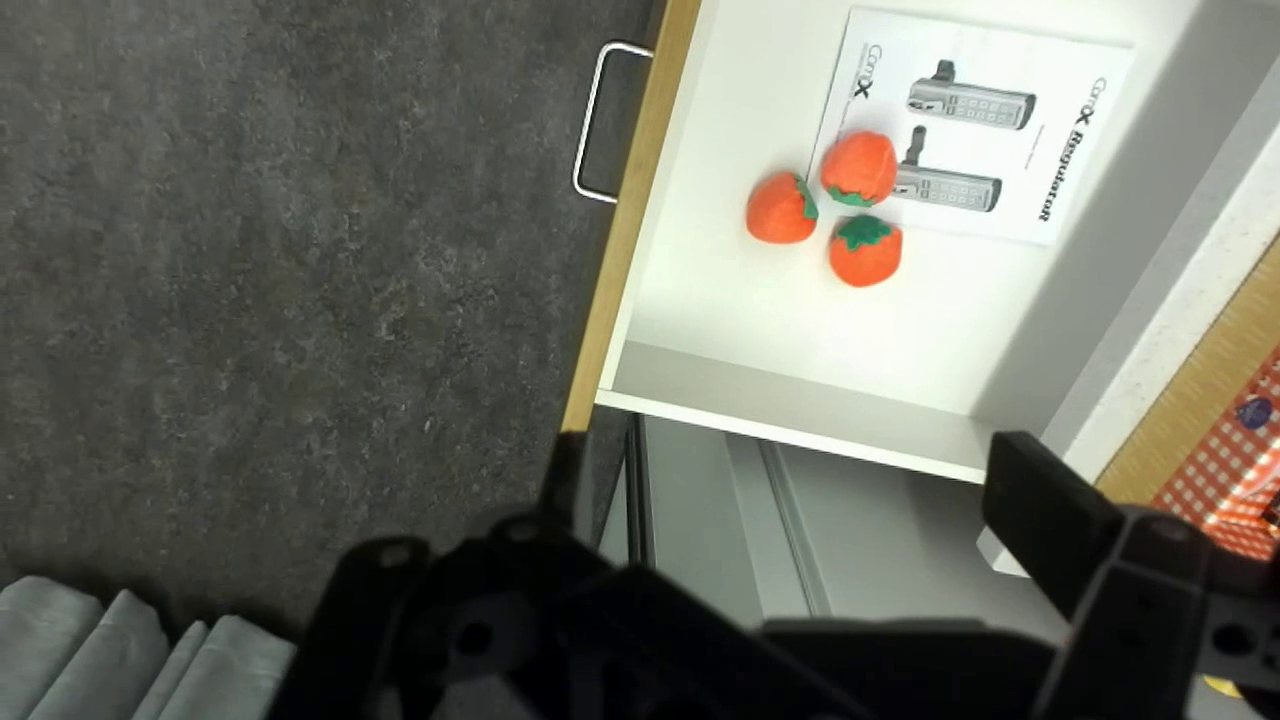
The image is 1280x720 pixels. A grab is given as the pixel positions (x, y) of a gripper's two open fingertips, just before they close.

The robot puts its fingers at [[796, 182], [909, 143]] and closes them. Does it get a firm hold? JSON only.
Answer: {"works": false, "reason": "blocked"}

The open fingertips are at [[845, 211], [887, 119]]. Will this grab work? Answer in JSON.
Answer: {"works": true}

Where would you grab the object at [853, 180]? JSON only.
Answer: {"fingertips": [[805, 163], [900, 172]]}

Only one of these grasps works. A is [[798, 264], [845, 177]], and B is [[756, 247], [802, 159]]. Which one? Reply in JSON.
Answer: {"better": "B", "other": "slips"}

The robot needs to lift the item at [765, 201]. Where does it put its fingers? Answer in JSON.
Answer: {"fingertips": [[750, 166], [807, 244]]}

